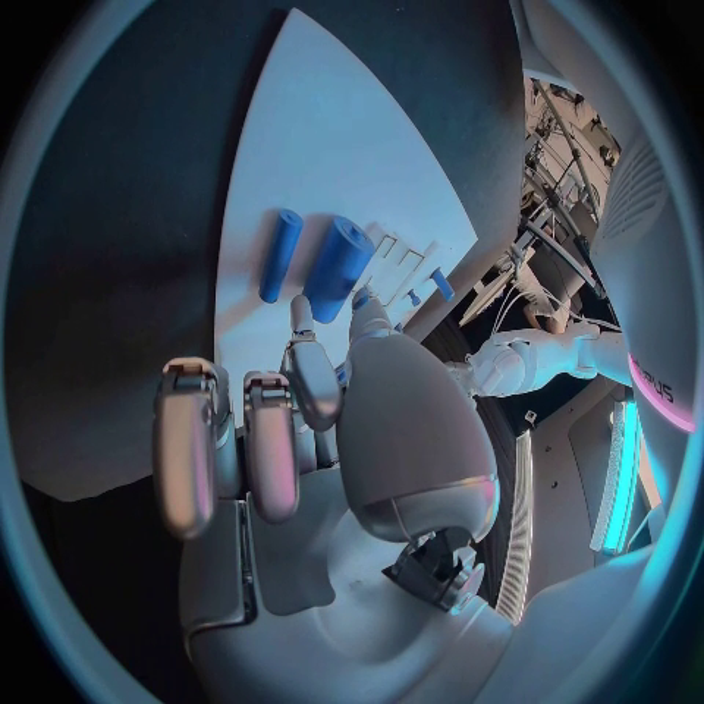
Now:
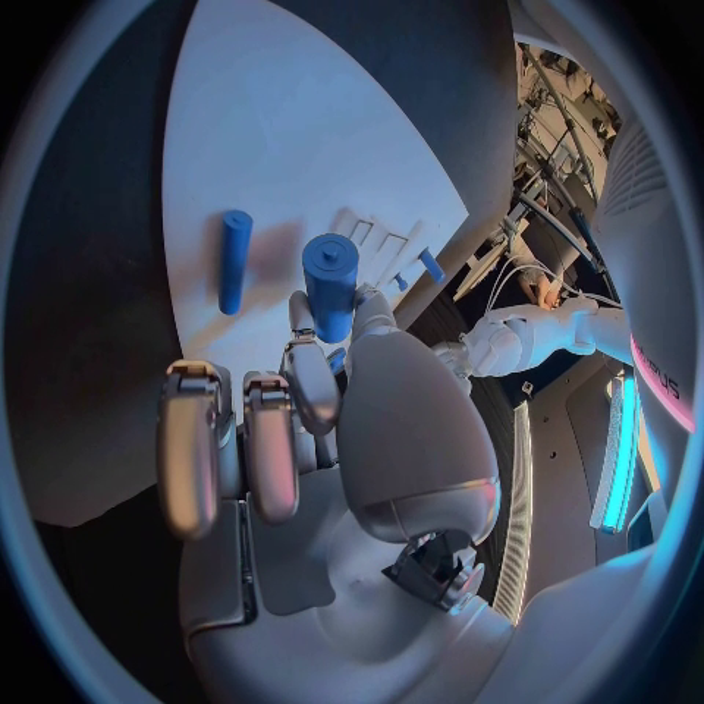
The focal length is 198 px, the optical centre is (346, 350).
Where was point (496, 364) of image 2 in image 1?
[500, 384]
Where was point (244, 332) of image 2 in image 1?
[272, 325]
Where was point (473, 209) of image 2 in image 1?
[481, 234]
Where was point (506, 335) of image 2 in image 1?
[510, 356]
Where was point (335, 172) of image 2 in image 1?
[369, 191]
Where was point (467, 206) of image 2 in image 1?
[476, 231]
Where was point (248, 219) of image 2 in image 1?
[299, 218]
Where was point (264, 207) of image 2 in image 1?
[310, 212]
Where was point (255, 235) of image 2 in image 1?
[299, 235]
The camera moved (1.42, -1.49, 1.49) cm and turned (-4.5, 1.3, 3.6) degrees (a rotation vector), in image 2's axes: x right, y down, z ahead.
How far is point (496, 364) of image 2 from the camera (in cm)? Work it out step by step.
In image 1: (500, 384)
Lens distortion: too large to triangulate
Depth by eye ≈ 30.9 cm
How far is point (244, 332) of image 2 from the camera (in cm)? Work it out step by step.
In image 1: (272, 325)
Lens distortion: too large to triangulate
Depth by eye ≈ 15.3 cm
